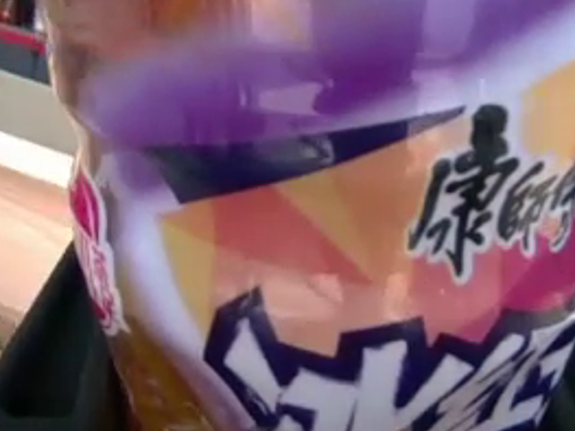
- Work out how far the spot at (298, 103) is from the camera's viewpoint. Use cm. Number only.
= 6.0
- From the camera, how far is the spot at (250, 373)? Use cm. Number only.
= 7.1
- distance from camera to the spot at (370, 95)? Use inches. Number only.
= 2.3
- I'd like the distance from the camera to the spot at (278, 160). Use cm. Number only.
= 6.2
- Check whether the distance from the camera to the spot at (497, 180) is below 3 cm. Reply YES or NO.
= NO
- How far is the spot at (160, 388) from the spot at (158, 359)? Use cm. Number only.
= 0.4
